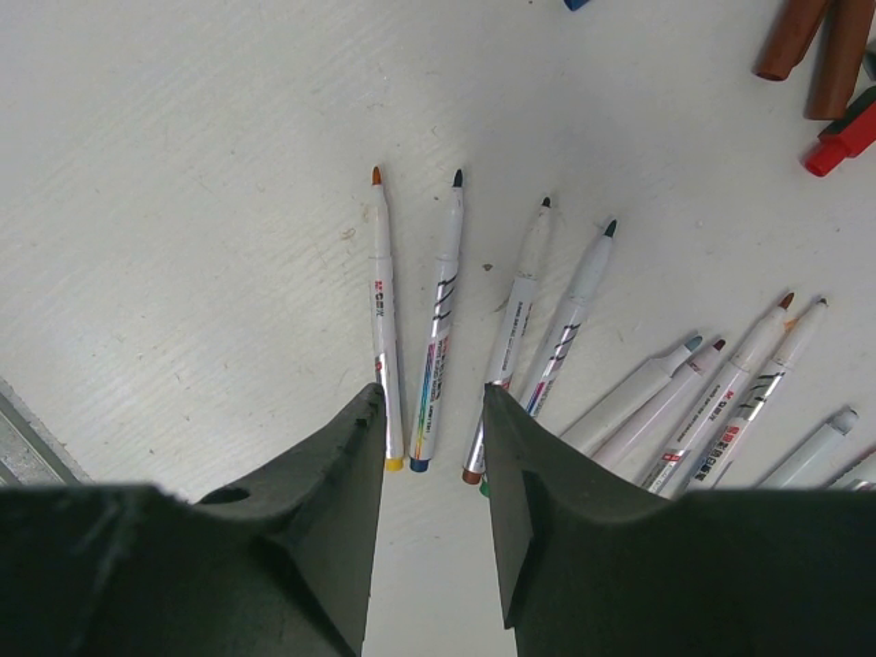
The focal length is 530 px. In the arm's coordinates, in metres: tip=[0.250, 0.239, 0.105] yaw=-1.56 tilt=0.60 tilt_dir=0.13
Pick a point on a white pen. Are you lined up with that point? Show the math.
White pen: at (424, 437)
Where the gripper would land, going straight down: (452, 320)
Error right in the picture ≈ -0.012 m
Error up in the picture ≈ -0.057 m
Picture right, in the arm's axes = (cos(yaw), sin(yaw)) = (cos(-1.56), sin(-1.56)) = (0.011, -1.000)
Picture up, in the arm's axes = (-sin(yaw), cos(yaw)) = (1.000, 0.011)
Move = error right · picture right + error up · picture up = -0.012 · (0.011, -1.000) + (-0.057) · (1.000, 0.011) = (-0.057, 0.011) m
New position = tip + move = (0.250, 0.239) + (-0.057, 0.011) = (0.193, 0.250) m
Distance to move = √((-0.057)² + 0.011²) = 0.058 m
Lined up (within 0.02 m)? 0.058 ≥ 0.02, so no
